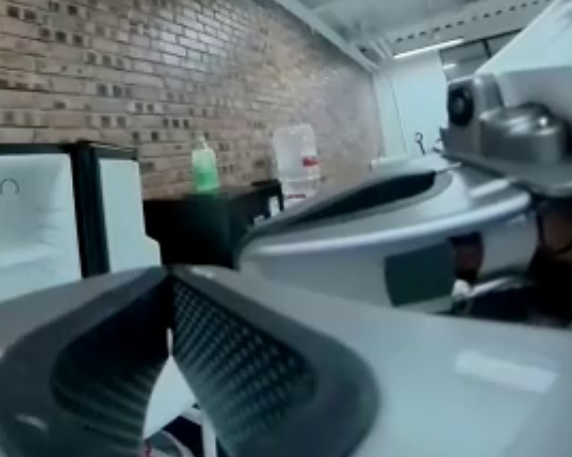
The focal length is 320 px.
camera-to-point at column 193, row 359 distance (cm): 11
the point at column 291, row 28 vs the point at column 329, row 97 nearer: point at column 291, row 28
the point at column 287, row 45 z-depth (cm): 249
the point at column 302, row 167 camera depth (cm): 192
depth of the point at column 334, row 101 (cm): 359
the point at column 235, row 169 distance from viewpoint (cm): 178
